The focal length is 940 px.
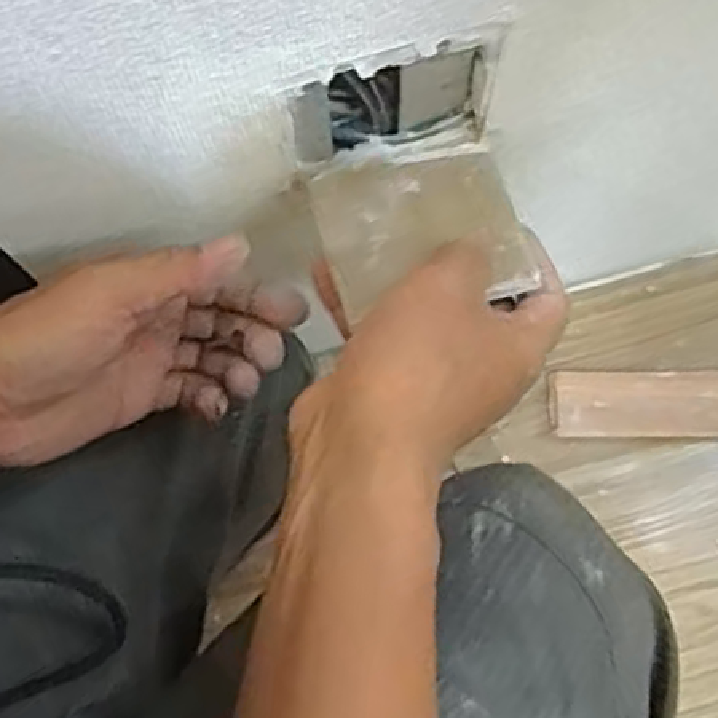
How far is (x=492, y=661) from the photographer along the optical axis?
1.128ft

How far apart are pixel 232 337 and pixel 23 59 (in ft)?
0.555

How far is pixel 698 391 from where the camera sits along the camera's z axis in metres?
0.747

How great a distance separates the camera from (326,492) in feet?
1.035

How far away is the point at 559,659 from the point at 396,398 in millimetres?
114

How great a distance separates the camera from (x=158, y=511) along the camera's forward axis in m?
0.476

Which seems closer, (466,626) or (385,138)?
(466,626)

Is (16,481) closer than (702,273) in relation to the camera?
Yes

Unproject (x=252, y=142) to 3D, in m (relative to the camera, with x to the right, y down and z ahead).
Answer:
(-0.047, -0.095, 0.405)

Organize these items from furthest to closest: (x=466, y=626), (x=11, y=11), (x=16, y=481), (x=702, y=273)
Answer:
(x=702, y=273) > (x=16, y=481) > (x=466, y=626) > (x=11, y=11)

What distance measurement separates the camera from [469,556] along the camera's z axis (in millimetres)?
360

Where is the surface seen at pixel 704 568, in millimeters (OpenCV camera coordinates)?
(261, 156, 729)

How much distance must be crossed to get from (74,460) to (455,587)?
212mm

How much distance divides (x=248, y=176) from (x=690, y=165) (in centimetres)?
30.0

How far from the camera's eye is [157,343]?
430 millimetres

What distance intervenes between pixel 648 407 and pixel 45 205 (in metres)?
0.512

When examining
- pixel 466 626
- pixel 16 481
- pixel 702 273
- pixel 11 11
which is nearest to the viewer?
pixel 11 11

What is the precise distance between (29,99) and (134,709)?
0.862 ft

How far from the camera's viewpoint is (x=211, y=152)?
0.402 m

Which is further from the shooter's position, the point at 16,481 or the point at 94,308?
the point at 16,481

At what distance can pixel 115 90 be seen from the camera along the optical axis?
0.341m

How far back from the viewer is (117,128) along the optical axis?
0.366 metres

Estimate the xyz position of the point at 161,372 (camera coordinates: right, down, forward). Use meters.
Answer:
(-0.091, 0.005, 0.436)
